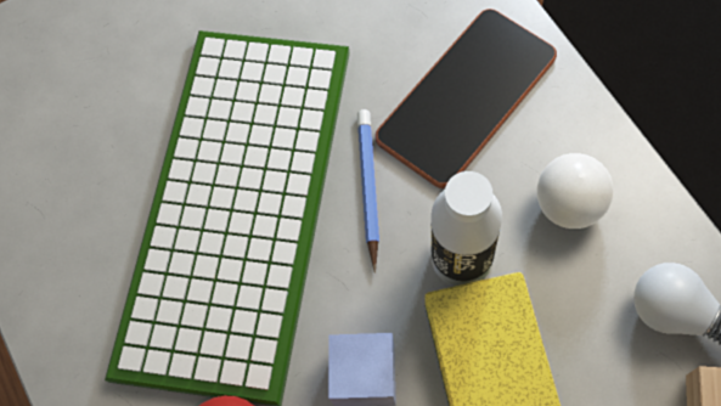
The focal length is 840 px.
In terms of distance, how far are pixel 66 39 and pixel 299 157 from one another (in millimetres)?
247

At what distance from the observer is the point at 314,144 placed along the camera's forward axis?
26.45 inches

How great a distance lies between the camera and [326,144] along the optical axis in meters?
0.67

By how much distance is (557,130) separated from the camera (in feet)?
2.23

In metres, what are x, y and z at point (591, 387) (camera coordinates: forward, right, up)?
(0.598, 0.167, -0.133)

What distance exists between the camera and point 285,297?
0.63 meters

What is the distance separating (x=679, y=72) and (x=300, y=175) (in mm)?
620

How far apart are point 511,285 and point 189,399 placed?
25.0 cm

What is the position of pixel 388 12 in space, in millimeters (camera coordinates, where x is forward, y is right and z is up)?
(734, 25, 165)

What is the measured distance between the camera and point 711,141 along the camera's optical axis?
3.505 feet

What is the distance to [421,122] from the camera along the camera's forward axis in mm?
682

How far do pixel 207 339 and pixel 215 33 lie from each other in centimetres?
26.5

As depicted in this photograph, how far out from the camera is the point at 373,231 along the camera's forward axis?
647 millimetres

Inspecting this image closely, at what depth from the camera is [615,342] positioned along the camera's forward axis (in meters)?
0.61
